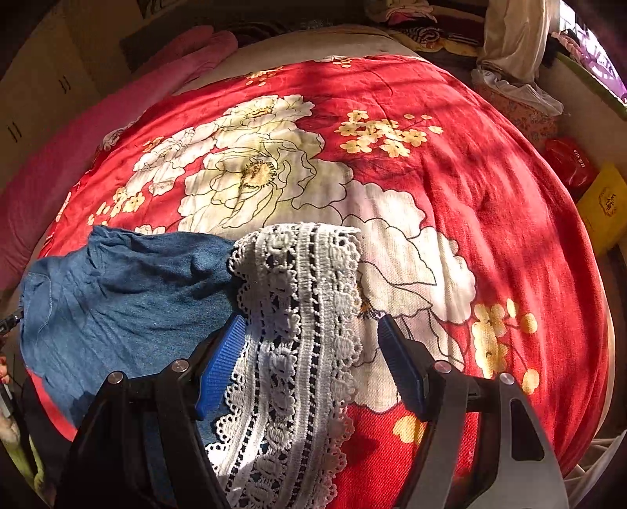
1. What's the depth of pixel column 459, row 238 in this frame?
14.3 centimetres
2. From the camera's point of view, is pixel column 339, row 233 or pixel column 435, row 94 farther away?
pixel column 435, row 94
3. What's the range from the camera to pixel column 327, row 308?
10.9 centimetres
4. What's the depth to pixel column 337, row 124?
24.0 centimetres
